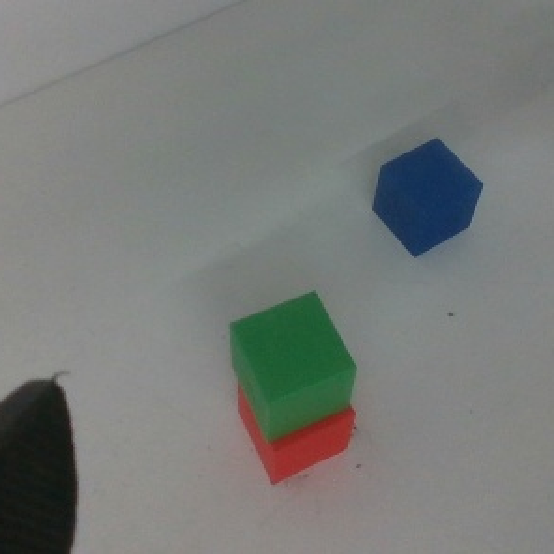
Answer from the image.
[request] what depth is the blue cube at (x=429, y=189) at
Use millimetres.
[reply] Somewhere near 556 mm.
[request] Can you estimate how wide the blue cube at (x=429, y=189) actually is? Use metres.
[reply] roughly 0.069 m
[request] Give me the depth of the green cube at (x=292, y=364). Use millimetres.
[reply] I'd estimate 418 mm.
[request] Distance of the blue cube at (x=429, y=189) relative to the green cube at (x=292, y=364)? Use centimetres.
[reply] They're about 18.7 cm apart.
